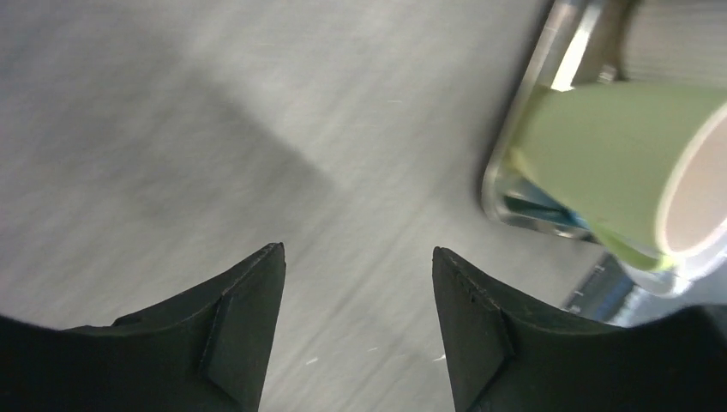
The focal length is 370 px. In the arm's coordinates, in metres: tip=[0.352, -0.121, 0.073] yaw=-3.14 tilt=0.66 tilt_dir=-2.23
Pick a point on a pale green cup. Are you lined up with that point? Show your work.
Pale green cup: at (619, 148)
Spot straight below the gripper: (312, 206)
Error right in the picture ~ 0.128 m
Error up in the picture ~ 0.035 m
Picture right, in the arm's axes = (cos(yaw), sin(yaw)) = (cos(-3.14), sin(-3.14)) = (-1.000, -0.002)
Picture up, in the arm's axes = (-sin(yaw), cos(yaw)) = (0.002, -1.000)
Move = error right * picture right + error up * picture up = 0.128 * (-1.000, -0.002) + 0.035 * (0.002, -1.000) = (-0.128, -0.035) m
Goal = tip + move = (0.352, -0.121) + (-0.128, -0.035) = (0.224, -0.156) m
Length of the move = sqrt((-0.128)**2 + (-0.035)**2) = 0.133 m
Lined up (within 0.02 m)? 0.133 >= 0.02, so no
